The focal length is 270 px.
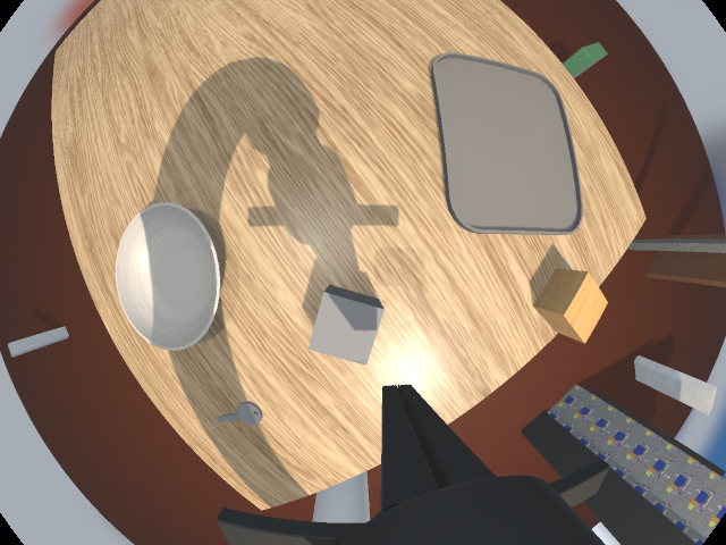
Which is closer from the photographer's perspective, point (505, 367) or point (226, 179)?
point (226, 179)

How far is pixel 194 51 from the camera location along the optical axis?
0.21 meters

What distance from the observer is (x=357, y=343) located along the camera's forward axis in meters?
0.20

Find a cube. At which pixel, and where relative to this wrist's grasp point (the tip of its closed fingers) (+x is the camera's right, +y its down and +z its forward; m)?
(346, 325), offset (-0.031, -0.031, 0.055)

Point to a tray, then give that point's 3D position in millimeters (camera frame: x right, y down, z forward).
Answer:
(505, 148), at (146, -128, 232)

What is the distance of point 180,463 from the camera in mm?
1118

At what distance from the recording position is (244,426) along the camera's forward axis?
0.813 feet

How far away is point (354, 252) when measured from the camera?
23.8cm

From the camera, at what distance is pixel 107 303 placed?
0.764 ft

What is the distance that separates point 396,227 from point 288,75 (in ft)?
0.65

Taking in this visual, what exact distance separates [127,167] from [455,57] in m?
0.40

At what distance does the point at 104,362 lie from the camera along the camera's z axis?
1.06 meters

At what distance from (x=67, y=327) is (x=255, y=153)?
2.16 m

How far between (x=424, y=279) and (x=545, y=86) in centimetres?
29.3

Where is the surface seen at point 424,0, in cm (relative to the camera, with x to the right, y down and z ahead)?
(8.0, -35.1, 21.7)

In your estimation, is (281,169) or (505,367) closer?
(281,169)

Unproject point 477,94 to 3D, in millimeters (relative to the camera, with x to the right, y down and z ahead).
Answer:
(121, -188, 227)

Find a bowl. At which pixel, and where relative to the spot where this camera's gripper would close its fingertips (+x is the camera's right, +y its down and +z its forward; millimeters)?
(168, 276), offset (-220, -65, 89)

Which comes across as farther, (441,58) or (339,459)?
(339,459)

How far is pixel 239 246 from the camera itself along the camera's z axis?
234 millimetres

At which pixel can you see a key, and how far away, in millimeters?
(244, 413), 243 millimeters
